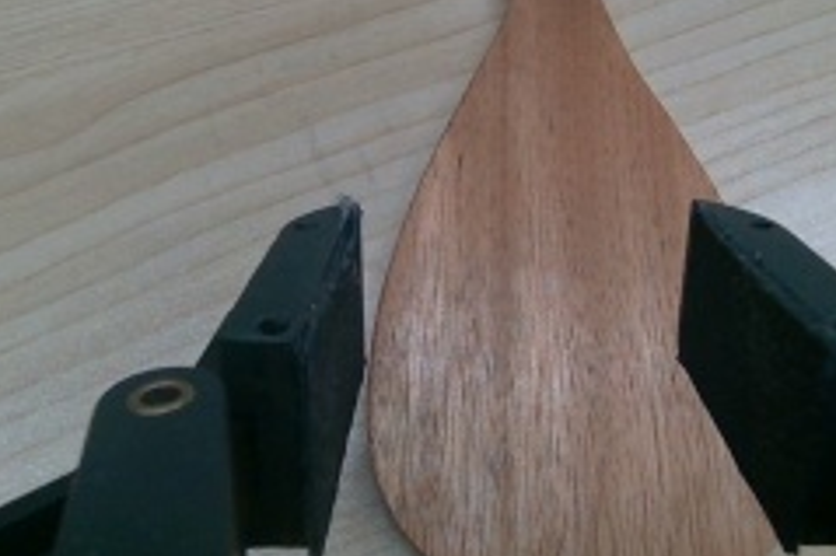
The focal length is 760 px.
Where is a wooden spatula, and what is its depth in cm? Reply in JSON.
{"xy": [564, 491], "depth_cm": 12.5}
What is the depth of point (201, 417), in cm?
6.5
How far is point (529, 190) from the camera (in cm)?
15.0
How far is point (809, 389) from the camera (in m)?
0.072
